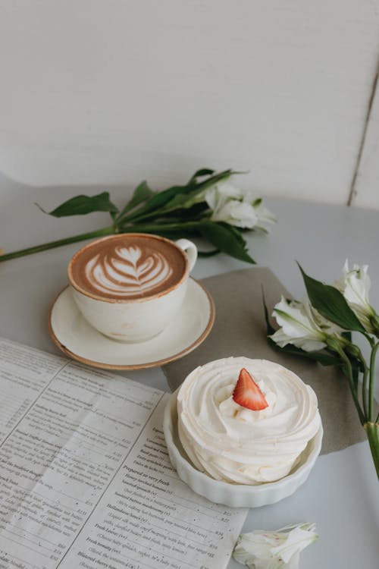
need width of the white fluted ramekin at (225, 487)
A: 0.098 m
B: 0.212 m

A

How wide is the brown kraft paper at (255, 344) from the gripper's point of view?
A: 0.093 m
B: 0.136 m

B

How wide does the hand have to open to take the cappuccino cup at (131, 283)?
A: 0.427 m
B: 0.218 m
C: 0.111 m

C

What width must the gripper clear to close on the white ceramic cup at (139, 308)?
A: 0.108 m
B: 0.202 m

A

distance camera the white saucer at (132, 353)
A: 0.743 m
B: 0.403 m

A

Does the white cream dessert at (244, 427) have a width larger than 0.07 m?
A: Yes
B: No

A

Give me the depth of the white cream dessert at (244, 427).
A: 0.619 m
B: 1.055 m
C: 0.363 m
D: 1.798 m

A

